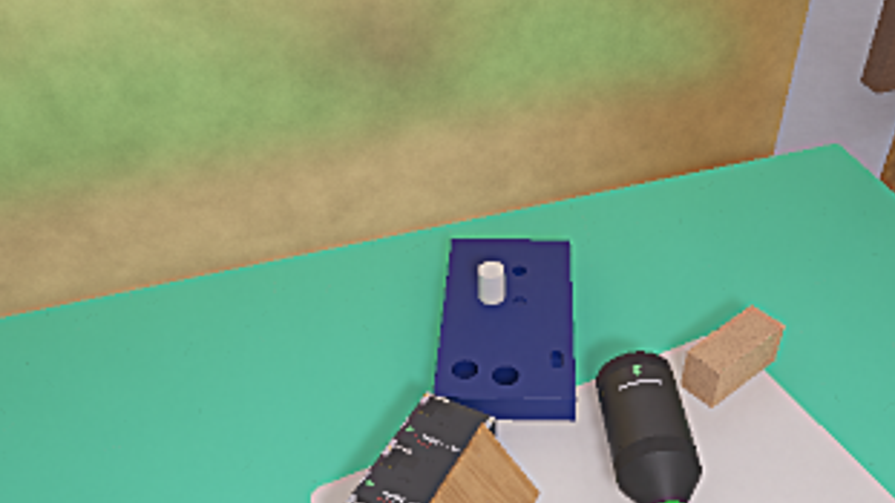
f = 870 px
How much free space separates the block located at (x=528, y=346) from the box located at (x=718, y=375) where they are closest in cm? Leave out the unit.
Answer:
9.5
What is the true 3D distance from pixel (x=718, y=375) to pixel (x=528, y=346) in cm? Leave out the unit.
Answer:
16.7
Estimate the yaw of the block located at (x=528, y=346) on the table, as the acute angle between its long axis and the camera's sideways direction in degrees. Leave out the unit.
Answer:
86
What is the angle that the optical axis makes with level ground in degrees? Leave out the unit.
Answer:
39
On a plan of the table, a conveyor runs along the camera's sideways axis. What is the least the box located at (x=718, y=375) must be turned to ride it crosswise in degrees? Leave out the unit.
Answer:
54
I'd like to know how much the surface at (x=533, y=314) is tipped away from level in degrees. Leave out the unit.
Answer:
2
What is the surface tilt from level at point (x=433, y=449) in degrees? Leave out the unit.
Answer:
0
